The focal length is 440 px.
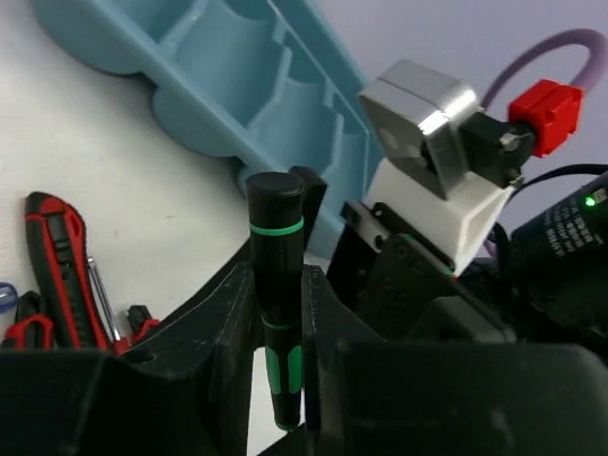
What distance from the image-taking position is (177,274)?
41.2 centimetres

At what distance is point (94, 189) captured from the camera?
361 millimetres

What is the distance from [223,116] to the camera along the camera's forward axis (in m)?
0.373

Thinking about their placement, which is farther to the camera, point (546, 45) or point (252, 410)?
point (546, 45)

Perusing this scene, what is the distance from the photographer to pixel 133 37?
313mm

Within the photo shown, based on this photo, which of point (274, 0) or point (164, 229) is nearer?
point (164, 229)

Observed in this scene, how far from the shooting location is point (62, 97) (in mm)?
357

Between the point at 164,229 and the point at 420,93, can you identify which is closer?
the point at 420,93

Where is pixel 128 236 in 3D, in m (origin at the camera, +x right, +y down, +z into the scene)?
(-0.152, 0.007, 0.377)

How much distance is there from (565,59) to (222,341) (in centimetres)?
69.8

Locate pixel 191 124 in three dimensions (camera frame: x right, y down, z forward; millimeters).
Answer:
(-104, -95, 403)

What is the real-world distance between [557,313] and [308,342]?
167mm

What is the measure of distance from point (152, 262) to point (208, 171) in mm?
132

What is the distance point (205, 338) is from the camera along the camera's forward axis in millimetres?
84

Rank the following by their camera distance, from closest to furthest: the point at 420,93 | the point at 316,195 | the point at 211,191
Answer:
the point at 420,93 → the point at 316,195 → the point at 211,191

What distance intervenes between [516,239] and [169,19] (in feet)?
1.237

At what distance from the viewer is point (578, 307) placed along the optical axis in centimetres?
19.7

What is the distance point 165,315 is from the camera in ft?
1.276

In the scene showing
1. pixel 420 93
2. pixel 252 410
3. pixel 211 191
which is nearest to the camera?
pixel 420 93

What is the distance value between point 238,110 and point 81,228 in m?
0.240

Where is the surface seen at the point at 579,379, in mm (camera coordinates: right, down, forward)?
(20, 11, 33)

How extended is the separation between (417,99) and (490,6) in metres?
0.608

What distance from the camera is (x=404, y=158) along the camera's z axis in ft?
0.597
